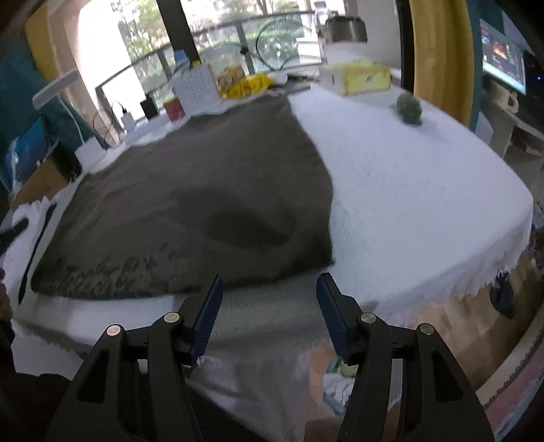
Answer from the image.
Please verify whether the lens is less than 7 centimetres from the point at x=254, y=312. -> No.
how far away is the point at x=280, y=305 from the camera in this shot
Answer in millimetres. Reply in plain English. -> Relative to the camera, the point at x=280, y=305 sits at a depth of 125 millimetres.
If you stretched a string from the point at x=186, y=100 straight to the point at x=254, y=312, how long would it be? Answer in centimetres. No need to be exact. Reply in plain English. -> The distance of the point at x=186, y=100 from the point at x=254, y=312 is about 48 centimetres.
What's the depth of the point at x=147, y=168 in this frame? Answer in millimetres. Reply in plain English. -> Measured from the camera, the point at x=147, y=168 is 295 millimetres away.
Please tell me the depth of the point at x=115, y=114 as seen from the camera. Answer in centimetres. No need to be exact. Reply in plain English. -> From the viewpoint of this photo, the point at x=115, y=114 is 150 centimetres away.
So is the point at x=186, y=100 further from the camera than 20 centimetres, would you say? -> Yes.
